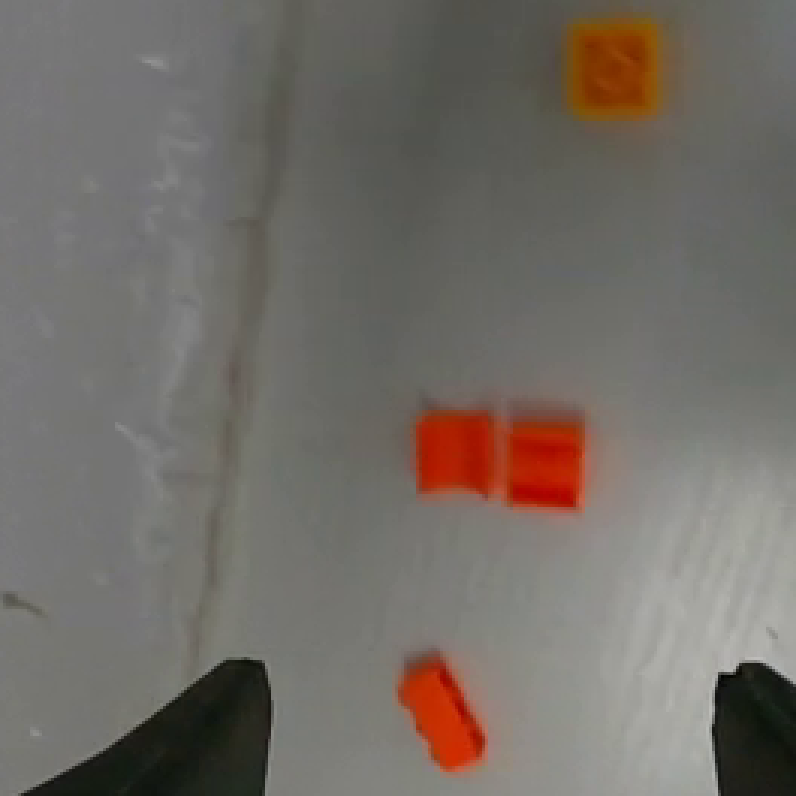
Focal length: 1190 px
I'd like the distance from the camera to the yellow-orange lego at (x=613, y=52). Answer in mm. 213 mm
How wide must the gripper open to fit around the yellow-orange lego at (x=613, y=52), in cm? 1.7 cm
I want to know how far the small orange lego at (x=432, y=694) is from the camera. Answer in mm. 262 mm
